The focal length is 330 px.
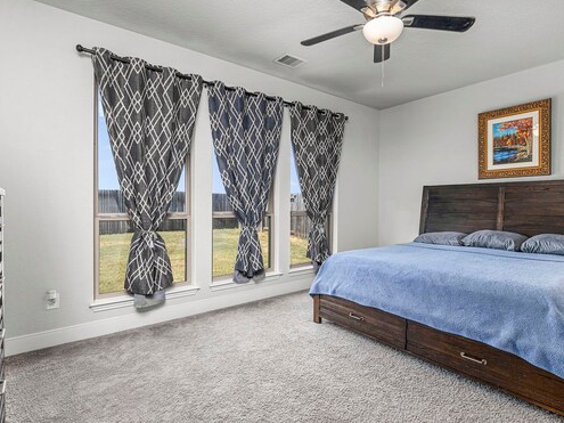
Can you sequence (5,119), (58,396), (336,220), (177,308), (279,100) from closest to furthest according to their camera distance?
(58,396), (5,119), (177,308), (279,100), (336,220)

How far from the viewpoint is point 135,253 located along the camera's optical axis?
122 inches

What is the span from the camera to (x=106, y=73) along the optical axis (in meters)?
2.96

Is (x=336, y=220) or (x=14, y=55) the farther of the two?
(x=336, y=220)

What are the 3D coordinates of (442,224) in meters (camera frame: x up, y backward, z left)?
(-0.17, -4.30, -2.17)

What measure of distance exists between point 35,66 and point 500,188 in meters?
4.81

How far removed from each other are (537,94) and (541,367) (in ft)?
10.9

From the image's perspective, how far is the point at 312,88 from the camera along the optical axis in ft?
14.9

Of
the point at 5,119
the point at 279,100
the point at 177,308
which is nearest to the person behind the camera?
the point at 5,119

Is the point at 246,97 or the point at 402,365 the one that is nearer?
the point at 402,365

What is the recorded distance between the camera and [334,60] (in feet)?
12.0

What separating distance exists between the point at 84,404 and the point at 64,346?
1.03 metres

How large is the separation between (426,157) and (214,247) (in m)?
3.28

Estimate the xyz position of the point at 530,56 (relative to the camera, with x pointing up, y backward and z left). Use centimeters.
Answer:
(165, -340, -265)

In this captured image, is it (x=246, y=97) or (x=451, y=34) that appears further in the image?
(x=246, y=97)

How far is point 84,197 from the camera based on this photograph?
2954mm

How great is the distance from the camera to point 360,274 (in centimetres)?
277

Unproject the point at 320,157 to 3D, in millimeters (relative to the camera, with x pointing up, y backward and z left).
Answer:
(741, -4544, -547)

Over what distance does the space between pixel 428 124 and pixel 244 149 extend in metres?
2.80

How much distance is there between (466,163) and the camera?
169 inches

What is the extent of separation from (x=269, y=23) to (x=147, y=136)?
4.94 feet

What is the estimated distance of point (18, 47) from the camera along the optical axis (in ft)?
8.84

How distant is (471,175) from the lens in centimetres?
425
